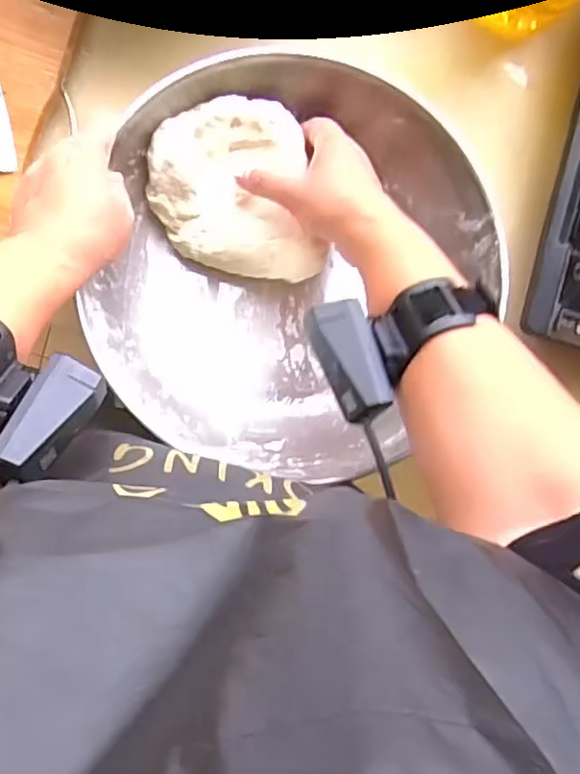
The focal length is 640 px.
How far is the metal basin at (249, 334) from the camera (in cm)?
48.8
